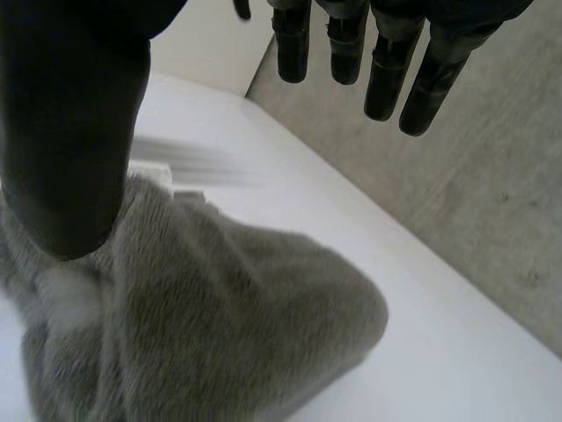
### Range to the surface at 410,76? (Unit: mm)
Approximately 682 millimetres.

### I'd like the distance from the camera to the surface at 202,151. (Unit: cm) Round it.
Approximately 54 centimetres.

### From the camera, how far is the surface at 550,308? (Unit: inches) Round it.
Approximately 22 inches.

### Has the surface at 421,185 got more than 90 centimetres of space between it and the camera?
No.

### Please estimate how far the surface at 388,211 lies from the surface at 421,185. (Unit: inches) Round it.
Approximately 3 inches.

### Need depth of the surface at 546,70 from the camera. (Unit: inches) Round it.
Approximately 21 inches.

